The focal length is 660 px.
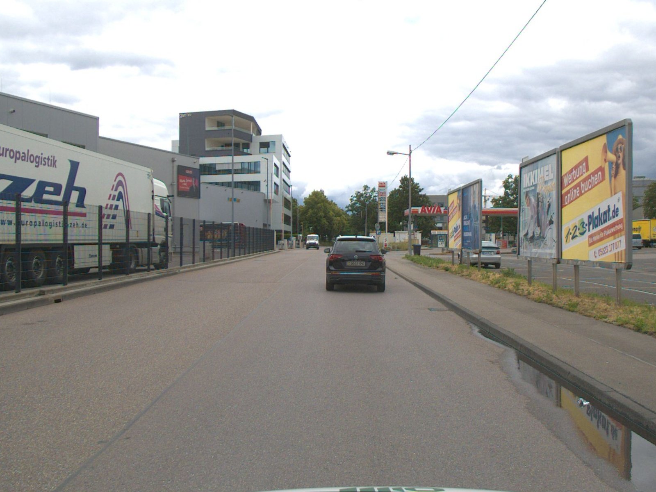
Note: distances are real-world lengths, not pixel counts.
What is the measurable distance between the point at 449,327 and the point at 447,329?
1.22ft

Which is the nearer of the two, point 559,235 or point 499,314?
point 499,314

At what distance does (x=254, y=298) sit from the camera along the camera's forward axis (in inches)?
671

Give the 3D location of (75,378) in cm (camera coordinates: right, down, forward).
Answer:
(-276, 138, 738)

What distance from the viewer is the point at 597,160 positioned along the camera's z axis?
1405 cm

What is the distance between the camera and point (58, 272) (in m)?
19.7

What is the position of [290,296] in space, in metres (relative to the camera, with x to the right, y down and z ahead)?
(-0.99, 1.28, 17.74)

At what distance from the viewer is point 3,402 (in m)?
6.26

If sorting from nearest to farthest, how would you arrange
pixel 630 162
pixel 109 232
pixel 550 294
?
pixel 630 162
pixel 550 294
pixel 109 232

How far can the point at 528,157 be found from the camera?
1925 cm

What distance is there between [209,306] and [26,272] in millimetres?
4161

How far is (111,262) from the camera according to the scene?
2333 cm

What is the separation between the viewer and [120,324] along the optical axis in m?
11.8

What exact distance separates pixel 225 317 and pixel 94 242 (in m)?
10.8

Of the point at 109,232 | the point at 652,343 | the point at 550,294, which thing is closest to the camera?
the point at 652,343

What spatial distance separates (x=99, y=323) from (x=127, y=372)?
4.59 meters

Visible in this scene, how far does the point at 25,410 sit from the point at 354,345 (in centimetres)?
473

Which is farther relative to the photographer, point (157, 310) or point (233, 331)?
point (157, 310)

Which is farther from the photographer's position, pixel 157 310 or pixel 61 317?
pixel 157 310

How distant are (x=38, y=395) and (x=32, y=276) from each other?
31.9 ft

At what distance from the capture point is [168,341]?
9908 millimetres

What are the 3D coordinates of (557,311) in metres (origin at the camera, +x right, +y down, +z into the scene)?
(4.59, 1.25, 13.03)

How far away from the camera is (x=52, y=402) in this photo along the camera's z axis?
20.6ft
